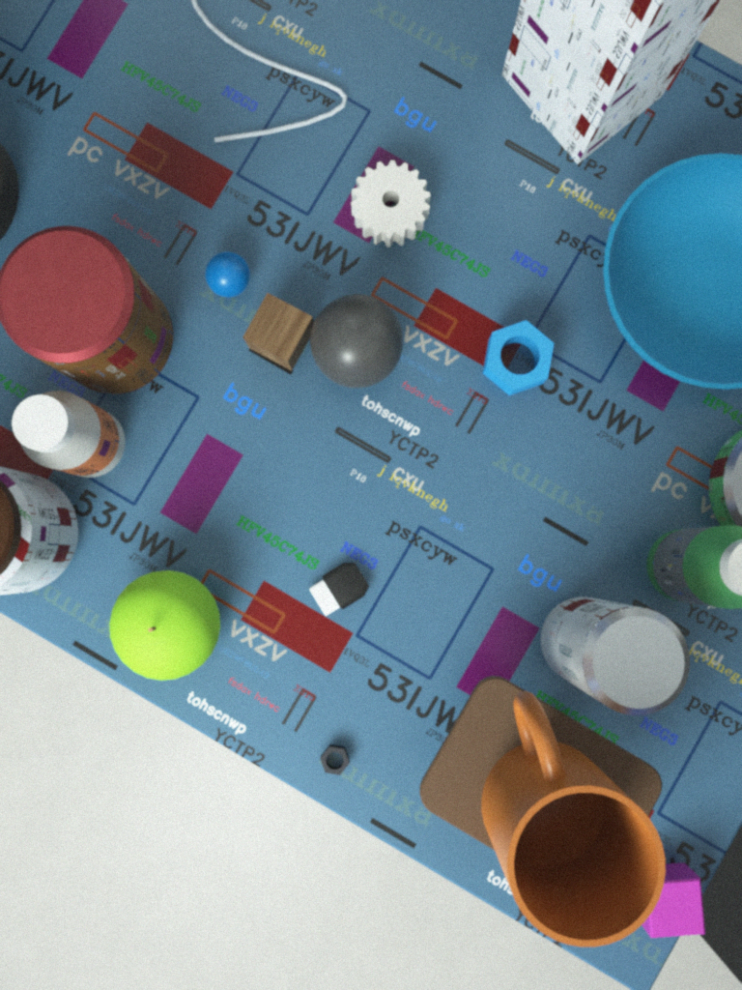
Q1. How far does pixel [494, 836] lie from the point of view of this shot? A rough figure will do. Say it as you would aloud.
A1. forty-eight centimetres

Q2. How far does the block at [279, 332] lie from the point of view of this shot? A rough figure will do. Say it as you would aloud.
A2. sixty centimetres

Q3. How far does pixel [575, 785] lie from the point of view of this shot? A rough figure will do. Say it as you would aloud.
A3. forty-four centimetres

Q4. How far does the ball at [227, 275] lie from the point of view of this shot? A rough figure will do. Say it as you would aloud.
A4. sixty-one centimetres

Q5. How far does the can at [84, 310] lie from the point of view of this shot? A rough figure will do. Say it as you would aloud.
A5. fifty-two centimetres

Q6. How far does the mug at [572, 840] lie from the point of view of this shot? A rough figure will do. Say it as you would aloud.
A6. fifty-four centimetres

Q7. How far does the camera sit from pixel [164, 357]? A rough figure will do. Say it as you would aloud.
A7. sixty-two centimetres

